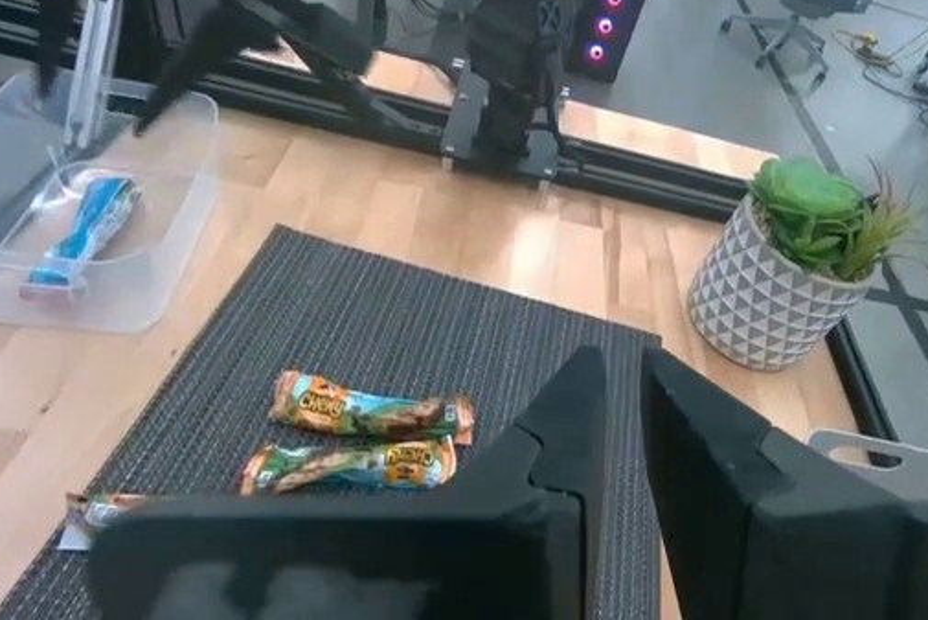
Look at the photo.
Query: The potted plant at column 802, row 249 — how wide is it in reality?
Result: 0.122 m
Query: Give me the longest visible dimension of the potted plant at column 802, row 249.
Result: 0.185 m
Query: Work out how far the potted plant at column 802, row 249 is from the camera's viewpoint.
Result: 0.482 m
